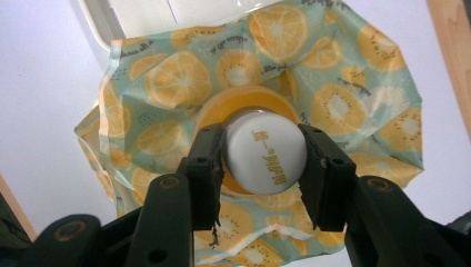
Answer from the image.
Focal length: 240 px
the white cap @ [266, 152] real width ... 31 mm
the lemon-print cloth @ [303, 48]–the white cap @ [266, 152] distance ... 147 mm
